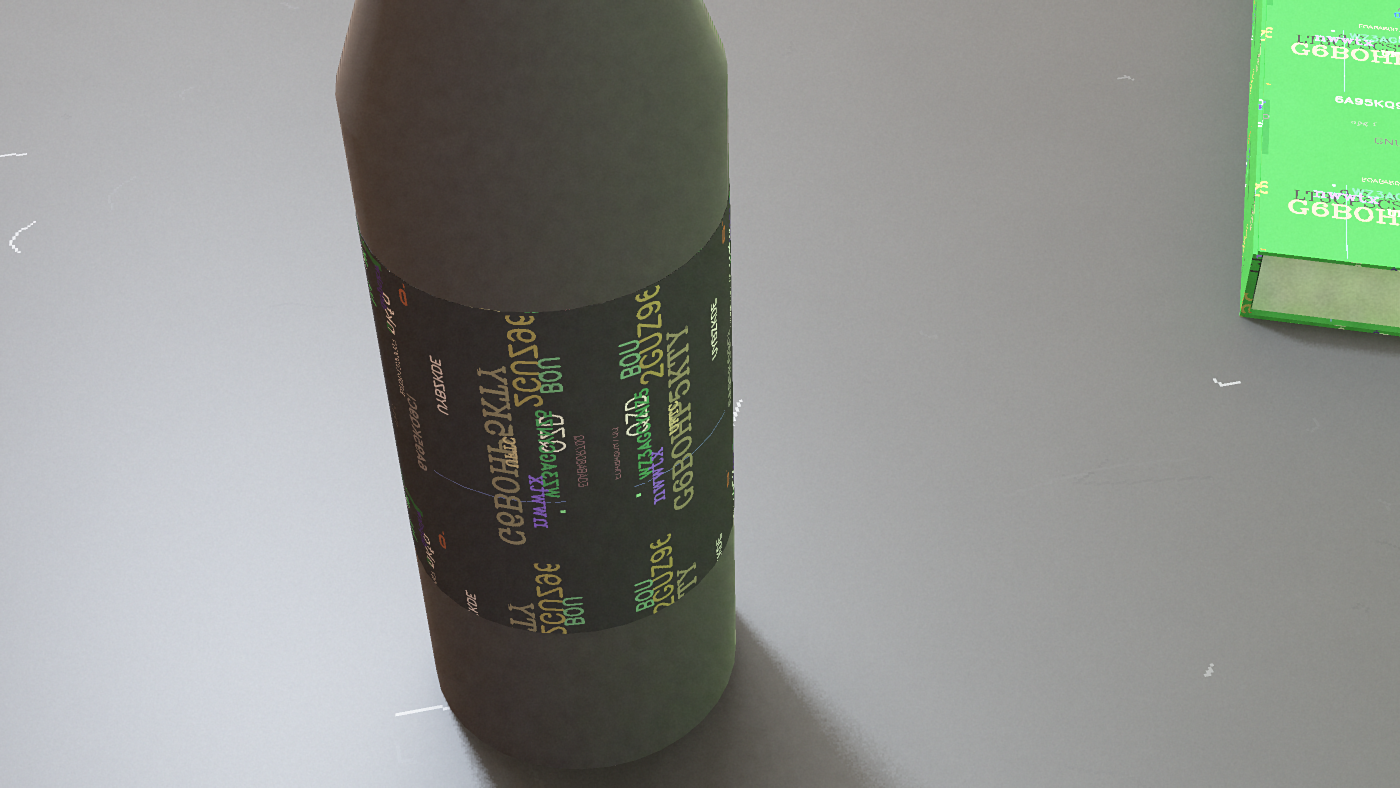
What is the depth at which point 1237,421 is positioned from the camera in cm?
44.8

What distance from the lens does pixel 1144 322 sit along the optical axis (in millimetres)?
473

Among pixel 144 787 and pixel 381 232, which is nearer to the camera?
pixel 381 232

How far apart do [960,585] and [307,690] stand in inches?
5.23

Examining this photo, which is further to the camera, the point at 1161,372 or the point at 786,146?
the point at 786,146

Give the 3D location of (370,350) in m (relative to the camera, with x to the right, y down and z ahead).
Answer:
(-0.076, -0.010, 0.471)

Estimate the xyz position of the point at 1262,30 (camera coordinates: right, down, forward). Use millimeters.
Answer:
(145, -94, 525)

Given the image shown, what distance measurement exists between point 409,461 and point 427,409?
21 millimetres

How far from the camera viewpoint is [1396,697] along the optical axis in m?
0.393

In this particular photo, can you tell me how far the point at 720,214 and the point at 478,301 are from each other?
4.2 centimetres

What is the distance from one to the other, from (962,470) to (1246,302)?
0.279ft

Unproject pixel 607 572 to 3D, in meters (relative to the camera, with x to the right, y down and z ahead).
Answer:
(-0.016, 0.031, 0.347)

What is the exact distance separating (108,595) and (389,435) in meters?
0.070

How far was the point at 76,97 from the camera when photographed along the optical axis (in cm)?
54.8

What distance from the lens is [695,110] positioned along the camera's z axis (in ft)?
0.979

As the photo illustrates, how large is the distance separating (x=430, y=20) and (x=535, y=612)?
115mm

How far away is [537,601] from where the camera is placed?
35.1 cm

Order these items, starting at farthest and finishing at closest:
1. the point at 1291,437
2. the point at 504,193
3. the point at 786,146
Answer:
the point at 786,146, the point at 1291,437, the point at 504,193

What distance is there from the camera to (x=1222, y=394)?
0.455 meters

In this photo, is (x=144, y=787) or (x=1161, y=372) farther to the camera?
(x=1161, y=372)

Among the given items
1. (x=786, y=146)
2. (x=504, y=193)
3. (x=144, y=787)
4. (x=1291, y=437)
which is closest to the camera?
(x=504, y=193)

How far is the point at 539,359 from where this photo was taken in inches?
12.27

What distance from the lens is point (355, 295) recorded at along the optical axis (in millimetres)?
486
